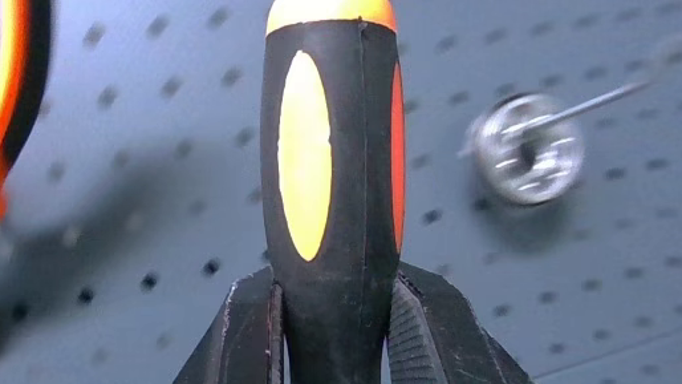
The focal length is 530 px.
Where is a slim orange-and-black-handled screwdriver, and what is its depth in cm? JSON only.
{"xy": [332, 121], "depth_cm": 8.4}
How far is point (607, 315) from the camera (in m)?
0.254
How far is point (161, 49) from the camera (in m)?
0.208
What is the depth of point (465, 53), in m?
0.232
